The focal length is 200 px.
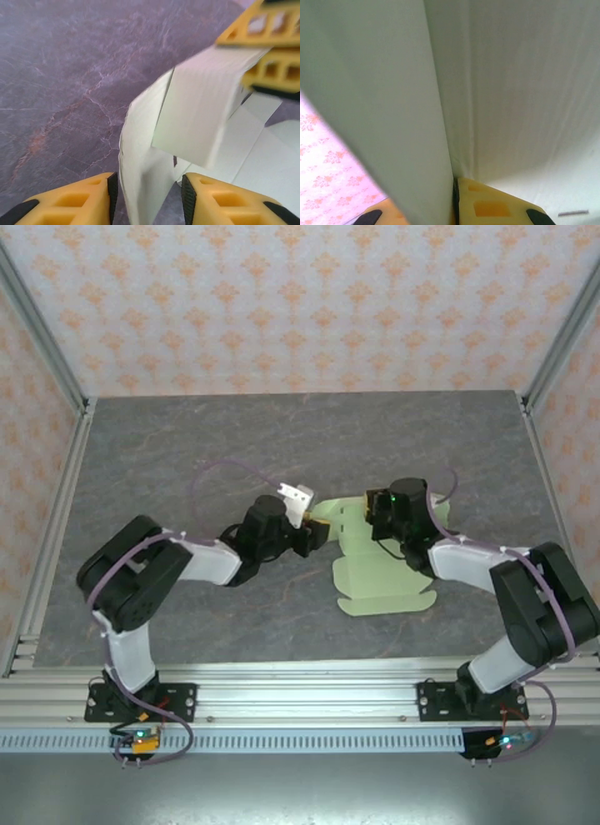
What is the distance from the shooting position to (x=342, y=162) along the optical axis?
0.576 m

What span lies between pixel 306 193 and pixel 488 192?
2.218ft

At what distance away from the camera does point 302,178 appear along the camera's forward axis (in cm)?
53.2

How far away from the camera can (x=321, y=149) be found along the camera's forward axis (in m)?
0.513

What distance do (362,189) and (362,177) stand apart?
6.3 cm

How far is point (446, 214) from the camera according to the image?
0.064 meters

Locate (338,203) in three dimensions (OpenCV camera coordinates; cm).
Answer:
(-36.6, 29.8, 67.1)

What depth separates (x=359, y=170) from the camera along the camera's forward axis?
2.080 feet

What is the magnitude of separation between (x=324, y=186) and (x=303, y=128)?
22.8cm

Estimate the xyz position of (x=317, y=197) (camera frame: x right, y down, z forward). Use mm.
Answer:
(-389, 249, 604)

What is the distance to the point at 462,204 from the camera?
0.067 m

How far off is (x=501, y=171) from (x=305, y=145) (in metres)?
0.525

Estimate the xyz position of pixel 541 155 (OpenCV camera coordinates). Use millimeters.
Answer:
(50, 23, 109)

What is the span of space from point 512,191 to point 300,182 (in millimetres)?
616

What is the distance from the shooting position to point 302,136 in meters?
0.463

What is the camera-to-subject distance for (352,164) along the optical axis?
0.603m

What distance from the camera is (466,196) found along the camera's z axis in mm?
72
